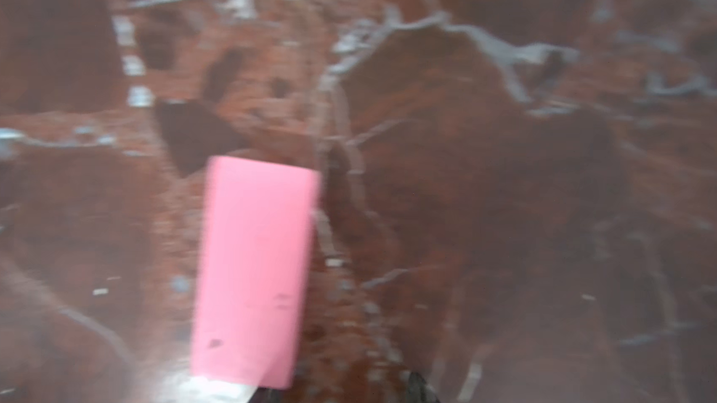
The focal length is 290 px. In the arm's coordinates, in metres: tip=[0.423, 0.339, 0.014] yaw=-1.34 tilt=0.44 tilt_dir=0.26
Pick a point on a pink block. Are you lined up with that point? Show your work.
Pink block: pixel (245, 322)
Where the gripper would land: (338, 377)
Error right in the picture ≈ -0.027 m
Error up in the picture ≈ 0.023 m
Picture right, in the arm's axes = (cos(yaw), sin(yaw)) = (cos(-1.34), sin(-1.34)) = (0.229, -0.973)
Picture up, in the arm's axes = (-sin(yaw), cos(yaw)) = (0.973, 0.229)
Move = error right × picture right + error up × picture up = -0.027 × (0.229, -0.973) + 0.023 × (0.973, 0.229) = (0.016, 0.032) m
Target = tip + move = (0.423, 0.339) + (0.016, 0.032) = (0.439, 0.371) m
Length of the move = √(0.016² + 0.032²) = 0.036 m
Lined up (within 0.02 m)? 0.036 ≥ 0.02, so no
